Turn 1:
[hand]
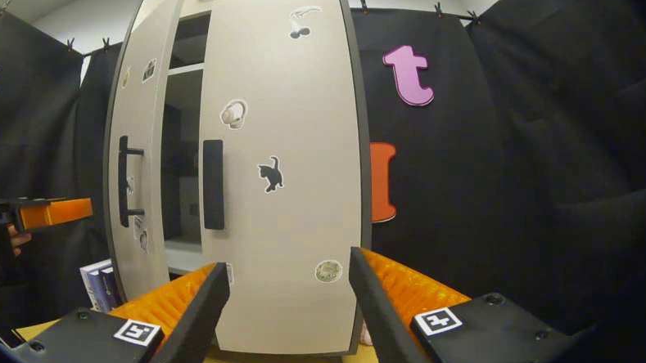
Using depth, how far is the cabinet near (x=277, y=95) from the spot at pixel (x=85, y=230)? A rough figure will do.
about 51 inches
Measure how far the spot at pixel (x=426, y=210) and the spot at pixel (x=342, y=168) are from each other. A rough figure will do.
about 26 inches
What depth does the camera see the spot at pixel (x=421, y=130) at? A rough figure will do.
about 37 inches
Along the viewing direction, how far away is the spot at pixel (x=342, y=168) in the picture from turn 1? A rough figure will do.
about 17 inches
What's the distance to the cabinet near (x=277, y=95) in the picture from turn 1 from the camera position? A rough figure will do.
about 17 inches
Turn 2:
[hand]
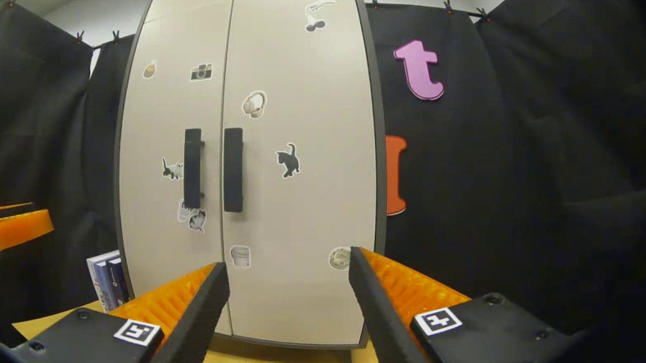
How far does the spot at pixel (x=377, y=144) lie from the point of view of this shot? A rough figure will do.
about 17 inches
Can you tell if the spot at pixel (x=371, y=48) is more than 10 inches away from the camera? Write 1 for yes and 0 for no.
1
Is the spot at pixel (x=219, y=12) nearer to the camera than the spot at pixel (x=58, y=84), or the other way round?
the spot at pixel (x=219, y=12)
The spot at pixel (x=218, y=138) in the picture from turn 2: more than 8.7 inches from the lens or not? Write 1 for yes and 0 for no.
1
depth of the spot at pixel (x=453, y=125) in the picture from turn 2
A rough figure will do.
about 37 inches
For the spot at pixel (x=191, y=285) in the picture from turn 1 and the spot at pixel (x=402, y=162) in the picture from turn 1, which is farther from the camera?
the spot at pixel (x=402, y=162) in the picture from turn 1
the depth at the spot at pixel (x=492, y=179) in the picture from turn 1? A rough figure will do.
about 35 inches
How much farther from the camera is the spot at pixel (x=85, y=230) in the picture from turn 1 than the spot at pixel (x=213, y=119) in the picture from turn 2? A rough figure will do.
18 inches
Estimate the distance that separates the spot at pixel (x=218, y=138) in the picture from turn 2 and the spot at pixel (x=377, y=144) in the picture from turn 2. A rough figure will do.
about 11 inches
